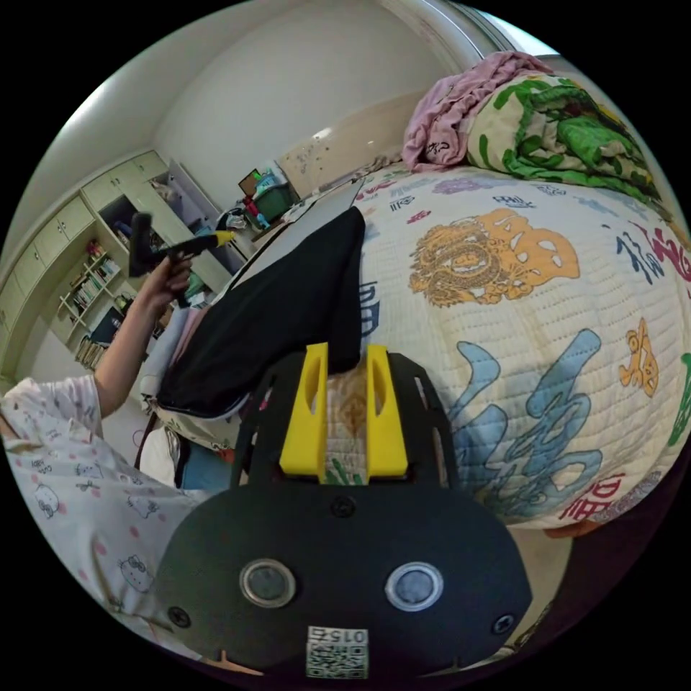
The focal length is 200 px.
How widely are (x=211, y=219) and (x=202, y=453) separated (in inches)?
121.31

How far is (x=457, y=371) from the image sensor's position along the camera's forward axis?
13.4cm

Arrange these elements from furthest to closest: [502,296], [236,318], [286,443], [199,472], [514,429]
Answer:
[199,472]
[236,318]
[502,296]
[514,429]
[286,443]

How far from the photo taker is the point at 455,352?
5.56 inches

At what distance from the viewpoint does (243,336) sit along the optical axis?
308 millimetres

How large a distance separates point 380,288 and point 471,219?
0.547 ft

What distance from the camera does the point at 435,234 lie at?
0.771 ft

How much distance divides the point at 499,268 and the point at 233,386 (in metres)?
0.342

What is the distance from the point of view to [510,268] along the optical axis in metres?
0.141

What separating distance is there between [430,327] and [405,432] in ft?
0.399

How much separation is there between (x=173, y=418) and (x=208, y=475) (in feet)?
1.137

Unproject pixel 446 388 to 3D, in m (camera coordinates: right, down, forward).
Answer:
(0.071, 0.026, 0.133)

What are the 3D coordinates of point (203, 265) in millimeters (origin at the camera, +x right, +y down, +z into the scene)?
(-1940, -1156, 2201)

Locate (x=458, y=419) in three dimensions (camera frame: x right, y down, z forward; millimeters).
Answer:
(74, 45, 119)

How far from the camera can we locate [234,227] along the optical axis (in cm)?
197.2

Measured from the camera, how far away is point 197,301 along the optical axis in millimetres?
1792

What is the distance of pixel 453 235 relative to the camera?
0.210 metres

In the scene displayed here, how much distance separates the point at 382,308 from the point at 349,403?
109mm

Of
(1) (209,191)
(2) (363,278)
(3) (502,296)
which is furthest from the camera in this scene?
(1) (209,191)

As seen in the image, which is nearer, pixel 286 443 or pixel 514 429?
pixel 286 443

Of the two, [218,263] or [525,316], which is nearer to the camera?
[525,316]

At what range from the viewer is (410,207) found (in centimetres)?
33.3

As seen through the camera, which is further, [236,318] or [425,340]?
[236,318]
